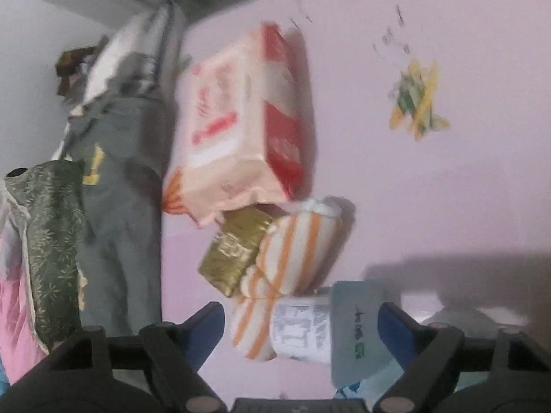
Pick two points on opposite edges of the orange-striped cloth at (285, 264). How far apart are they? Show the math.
Physical size ≈ 12.5 cm
Edges: (240, 352), (318, 201)
Size in pixels = √((318 - 240)² + (352 - 201)²) = 170 px
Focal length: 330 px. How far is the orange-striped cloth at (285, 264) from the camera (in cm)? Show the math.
Distance from the camera = focal length · physical size / size in pixels = 330 · 12.5 / 170 = 24.3 cm
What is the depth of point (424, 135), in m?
0.210
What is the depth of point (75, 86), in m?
1.962
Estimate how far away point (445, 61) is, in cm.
20.2
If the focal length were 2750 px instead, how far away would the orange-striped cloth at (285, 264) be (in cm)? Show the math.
Distance from the camera = focal length · physical size / size in pixels = 2750 · 12.5 / 170 = 202.2 cm
